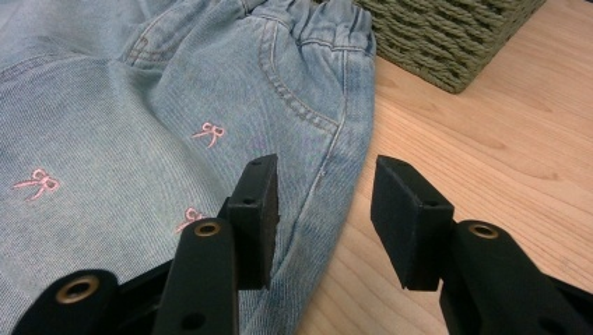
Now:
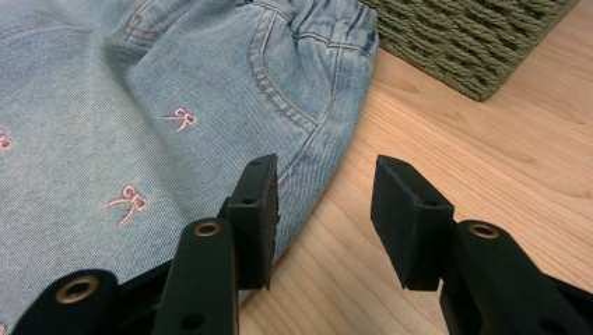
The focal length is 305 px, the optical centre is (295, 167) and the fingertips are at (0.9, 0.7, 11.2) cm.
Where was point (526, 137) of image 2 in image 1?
[498, 125]
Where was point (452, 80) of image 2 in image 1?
[428, 74]
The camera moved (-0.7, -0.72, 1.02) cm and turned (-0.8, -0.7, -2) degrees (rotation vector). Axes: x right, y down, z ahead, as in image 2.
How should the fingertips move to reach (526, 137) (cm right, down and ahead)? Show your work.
Same point in image 1: (498, 125)
Lens distortion: small
With the camera's turn undone = (498, 125) rotated by (0.8, 0.7, 2) degrees = (505, 128)
Disparity in x = 505 − 526 = -21 px
Pixels from centre = 505 − 295 = 210 px
Depth = (focal length × move right − pixels from centre × move ahead) / disparity = (305 × (-0.7) − 210 × 1.02) / (-21) = (-213.5 − 214.2) / (-21) = -427.7 / (-21) = 20.4 cm
Right of the camera = (x − centre x) × depth / focal length = (526 − 295) × 20.4 / 305 = 15.5 cm
Down from the camera = (y − centre y) × depth / focal length = (137 − 167) × 20.4 / 305 = -2.0 cm
Offset = (right, down, depth) − fingertips = (15.5, -2.0, 20.4) − (0.9, 0.7, 11.2) = (14.6, -2.7, 9.2) cm
Between the fingers? no
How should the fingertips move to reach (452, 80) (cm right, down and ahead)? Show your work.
Same point in image 1: (428, 74)
Lens distortion: small
With the camera's turn undone = (428, 74) rotated by (0.8, 0.7, 2) degrees = (436, 74)
Disparity in x = 436 − 452 = -16 px
Pixels from centre = 436 − 295 = 141 px
Depth = (focal length × move right − pixels from centre × move ahead) / disparity = (305 × (-0.7) − 141 × 1.02) / (-16) = (-213.5 − 143.82) / (-16) = -357.32 / (-16) = 22.3 cm
Right of the camera = (x − centre x) × depth / focal length = (452 − 295) × 22.3 / 305 = 11.5 cm
Down from the camera = (y − centre y) × depth / focal length = (80 − 167) × 22.3 / 305 = -6.4 cm
Offset = (right, down, depth) − fingertips = (11.5, -6.4, 22.3) − (0.9, 0.7, 11.2) = (10.6, -7.1, 11.1) cm
Between the fingers? no
